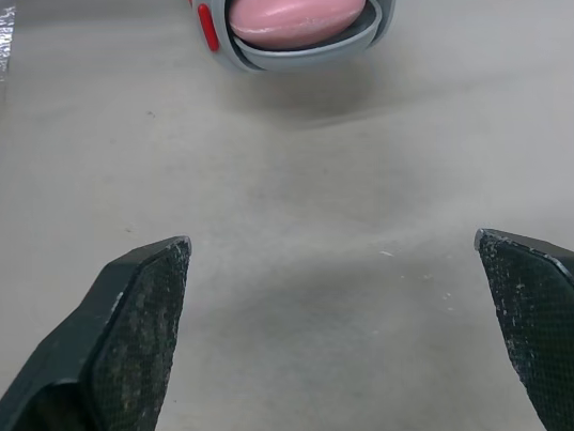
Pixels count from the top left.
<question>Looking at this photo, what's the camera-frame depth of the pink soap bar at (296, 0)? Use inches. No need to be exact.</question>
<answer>5 in.</answer>
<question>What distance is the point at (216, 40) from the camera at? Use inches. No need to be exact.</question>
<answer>6 in.</answer>
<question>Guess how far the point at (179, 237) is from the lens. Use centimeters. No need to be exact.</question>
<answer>10 cm.</answer>
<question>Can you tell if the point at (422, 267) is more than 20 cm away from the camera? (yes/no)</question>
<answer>No.</answer>
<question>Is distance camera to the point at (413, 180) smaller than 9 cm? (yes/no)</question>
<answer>No.</answer>
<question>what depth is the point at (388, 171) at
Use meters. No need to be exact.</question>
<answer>0.18 m.</answer>
